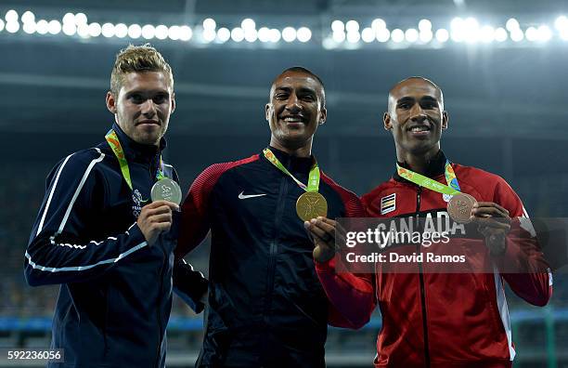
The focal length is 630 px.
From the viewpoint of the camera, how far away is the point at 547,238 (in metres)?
2.47

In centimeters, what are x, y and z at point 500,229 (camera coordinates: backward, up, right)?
(-227, -16, 78)

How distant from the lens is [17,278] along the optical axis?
1141 centimetres

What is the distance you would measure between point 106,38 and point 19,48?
1769 mm

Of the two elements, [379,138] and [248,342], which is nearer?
[248,342]

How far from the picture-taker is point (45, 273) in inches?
84.7

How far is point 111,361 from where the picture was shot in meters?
2.22

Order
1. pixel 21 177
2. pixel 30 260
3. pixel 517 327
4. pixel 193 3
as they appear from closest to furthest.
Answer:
pixel 30 260 → pixel 517 327 → pixel 193 3 → pixel 21 177

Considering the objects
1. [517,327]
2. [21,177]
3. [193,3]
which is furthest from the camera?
[21,177]

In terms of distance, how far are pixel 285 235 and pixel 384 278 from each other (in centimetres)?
46

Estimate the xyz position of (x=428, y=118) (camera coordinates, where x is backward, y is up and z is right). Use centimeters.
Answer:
(-275, 28, 63)

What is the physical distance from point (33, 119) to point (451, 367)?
12.0 metres

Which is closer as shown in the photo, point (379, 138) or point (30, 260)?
point (30, 260)

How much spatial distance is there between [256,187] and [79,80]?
10427 millimetres

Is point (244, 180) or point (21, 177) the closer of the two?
point (244, 180)

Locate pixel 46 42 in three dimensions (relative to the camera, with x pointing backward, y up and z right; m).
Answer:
(-11.65, 2.60, -4.36)

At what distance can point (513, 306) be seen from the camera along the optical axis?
9.94m

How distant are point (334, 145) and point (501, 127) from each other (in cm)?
350

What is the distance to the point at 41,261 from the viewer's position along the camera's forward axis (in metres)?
2.16

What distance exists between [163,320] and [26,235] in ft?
36.0

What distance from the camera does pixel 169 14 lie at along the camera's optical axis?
1123 cm

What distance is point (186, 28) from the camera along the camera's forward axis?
1152 centimetres

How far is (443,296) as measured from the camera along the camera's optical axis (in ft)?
8.24
